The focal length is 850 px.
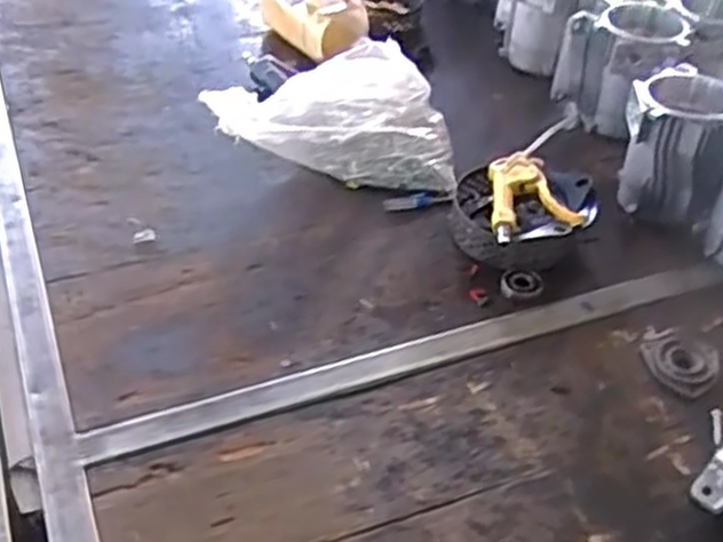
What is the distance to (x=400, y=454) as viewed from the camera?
0.71m

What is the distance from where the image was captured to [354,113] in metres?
1.01

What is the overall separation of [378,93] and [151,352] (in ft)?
1.22

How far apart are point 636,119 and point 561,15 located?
0.837 feet

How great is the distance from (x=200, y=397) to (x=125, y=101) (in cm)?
49.7

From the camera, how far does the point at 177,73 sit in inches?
44.15

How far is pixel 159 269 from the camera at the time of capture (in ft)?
2.83

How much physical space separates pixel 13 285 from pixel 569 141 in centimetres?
59.9

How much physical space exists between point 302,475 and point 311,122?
0.43m

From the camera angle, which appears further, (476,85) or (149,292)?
(476,85)

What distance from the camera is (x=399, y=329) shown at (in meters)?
0.81

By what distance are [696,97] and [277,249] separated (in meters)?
0.47

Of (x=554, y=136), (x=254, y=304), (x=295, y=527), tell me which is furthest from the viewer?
(x=554, y=136)

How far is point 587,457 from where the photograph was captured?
0.72 meters

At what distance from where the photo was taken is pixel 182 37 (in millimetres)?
1202

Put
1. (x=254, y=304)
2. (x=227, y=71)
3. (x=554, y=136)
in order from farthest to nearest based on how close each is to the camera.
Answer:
(x=227, y=71) → (x=554, y=136) → (x=254, y=304)

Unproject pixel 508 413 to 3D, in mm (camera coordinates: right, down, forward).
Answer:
(128, 125, 753)

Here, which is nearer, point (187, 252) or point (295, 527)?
point (295, 527)

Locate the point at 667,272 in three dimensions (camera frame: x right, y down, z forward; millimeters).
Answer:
(315, 2, 896)

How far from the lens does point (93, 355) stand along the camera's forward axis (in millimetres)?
771

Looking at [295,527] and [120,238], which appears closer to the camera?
[295,527]

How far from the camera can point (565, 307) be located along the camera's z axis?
0.84 metres

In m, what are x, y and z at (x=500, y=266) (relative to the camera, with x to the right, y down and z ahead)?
(0.140, -0.004, 0.868)
